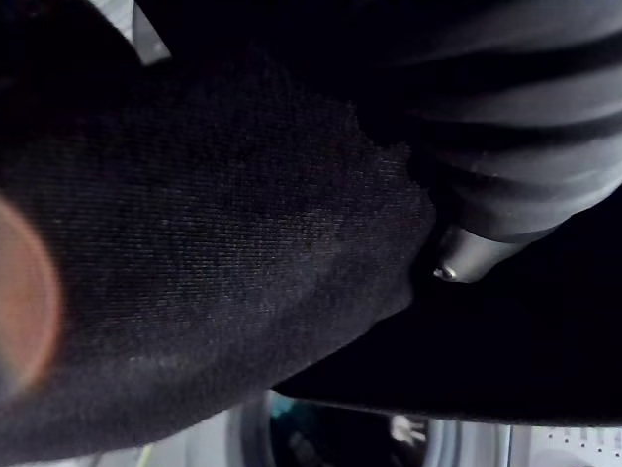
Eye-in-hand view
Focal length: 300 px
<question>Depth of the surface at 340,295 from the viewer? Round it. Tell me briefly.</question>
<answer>3 inches, roughly.</answer>
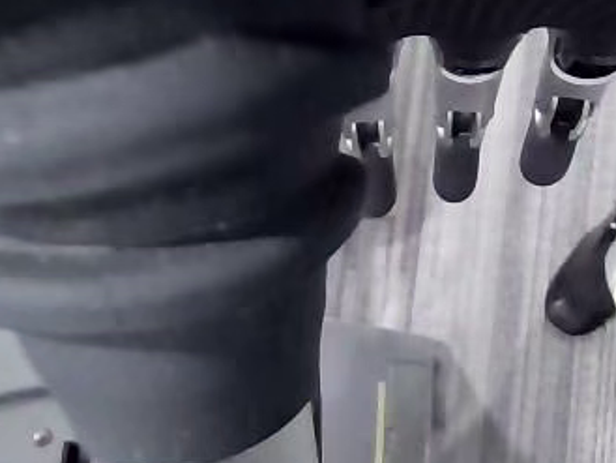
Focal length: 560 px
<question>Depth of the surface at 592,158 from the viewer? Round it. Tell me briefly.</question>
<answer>22 inches, roughly.</answer>
